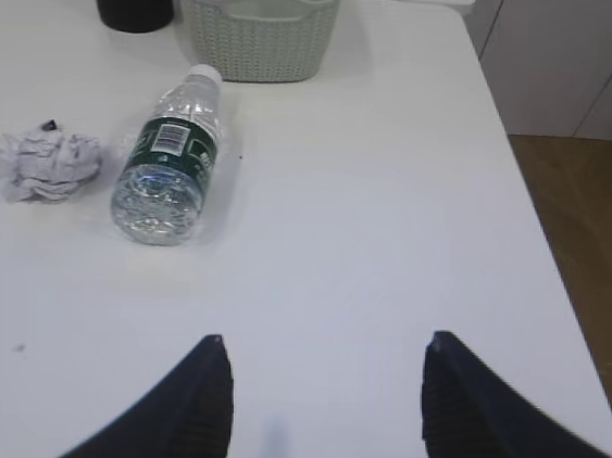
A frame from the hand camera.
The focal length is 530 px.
I need to move sideways to line up with the crumpled paper ball seen at 44,162, and the move is 0.198 m to the left.
Projected onto the approach axis, the distance from the fingertips to the crumpled paper ball seen at 44,162 comes to 0.282 m.
